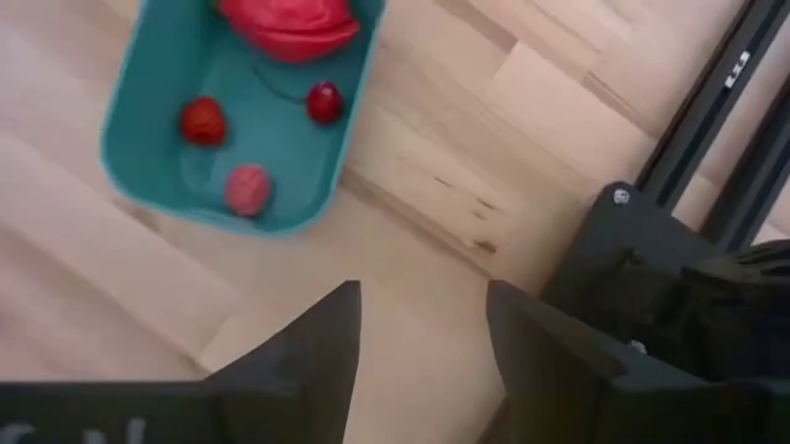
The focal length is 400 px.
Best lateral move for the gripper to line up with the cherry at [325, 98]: left.
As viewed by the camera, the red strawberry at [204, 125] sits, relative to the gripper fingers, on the left.
